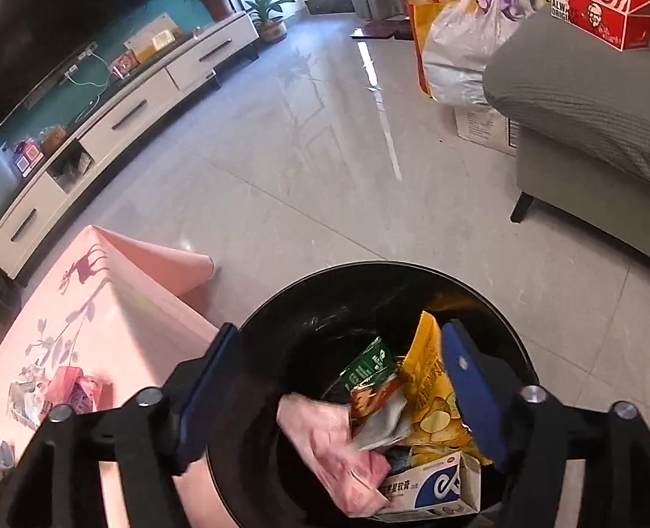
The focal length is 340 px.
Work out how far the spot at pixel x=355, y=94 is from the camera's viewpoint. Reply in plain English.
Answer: 1201 millimetres, roughly.
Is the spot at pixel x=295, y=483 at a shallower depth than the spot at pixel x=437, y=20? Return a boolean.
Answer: True
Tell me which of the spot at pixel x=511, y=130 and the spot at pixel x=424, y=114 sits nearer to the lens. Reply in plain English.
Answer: The spot at pixel x=511, y=130 is in front.
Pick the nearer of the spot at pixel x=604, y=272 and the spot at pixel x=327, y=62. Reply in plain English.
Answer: The spot at pixel x=604, y=272 is closer.
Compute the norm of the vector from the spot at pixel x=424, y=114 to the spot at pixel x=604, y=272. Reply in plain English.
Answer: About 727 millimetres.
